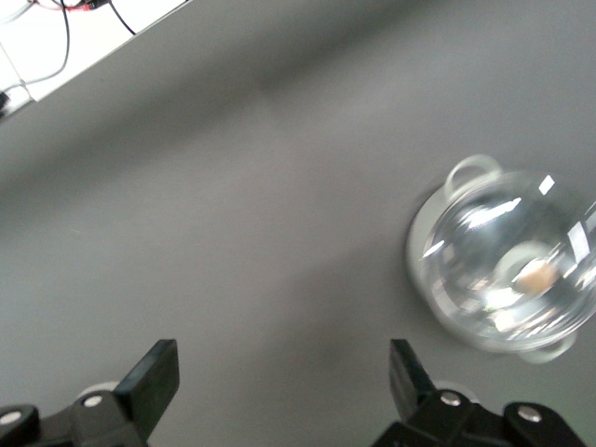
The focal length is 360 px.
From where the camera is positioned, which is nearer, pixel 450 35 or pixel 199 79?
pixel 450 35

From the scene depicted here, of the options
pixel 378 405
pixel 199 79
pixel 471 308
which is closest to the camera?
pixel 471 308

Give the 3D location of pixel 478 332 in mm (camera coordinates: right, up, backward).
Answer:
(247, -150, -498)

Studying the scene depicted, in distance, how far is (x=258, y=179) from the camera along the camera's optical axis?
636mm

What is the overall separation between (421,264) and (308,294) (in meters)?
0.23

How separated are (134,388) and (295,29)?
608 millimetres

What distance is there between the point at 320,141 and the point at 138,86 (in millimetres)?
340

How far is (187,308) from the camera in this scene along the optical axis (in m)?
0.69

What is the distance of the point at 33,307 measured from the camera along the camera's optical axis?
0.73m

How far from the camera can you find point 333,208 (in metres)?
0.63

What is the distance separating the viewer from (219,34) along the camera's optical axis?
0.61 metres

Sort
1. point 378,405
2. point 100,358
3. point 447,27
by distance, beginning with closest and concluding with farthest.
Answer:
point 447,27
point 378,405
point 100,358

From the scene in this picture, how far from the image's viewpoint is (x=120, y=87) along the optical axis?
639 millimetres

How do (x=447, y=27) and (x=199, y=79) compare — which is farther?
(x=199, y=79)

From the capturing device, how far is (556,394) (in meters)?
0.64

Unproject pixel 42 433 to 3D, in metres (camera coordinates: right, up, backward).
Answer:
(-0.072, -0.058, -0.099)

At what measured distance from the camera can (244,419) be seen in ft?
2.35

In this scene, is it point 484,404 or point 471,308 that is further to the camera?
point 484,404

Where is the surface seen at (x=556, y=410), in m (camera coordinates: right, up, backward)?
(0.459, -0.332, -0.640)

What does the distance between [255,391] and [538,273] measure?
21.10 inches

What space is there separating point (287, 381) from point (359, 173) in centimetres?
41.6

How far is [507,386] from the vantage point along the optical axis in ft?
2.11

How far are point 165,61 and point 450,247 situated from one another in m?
0.58
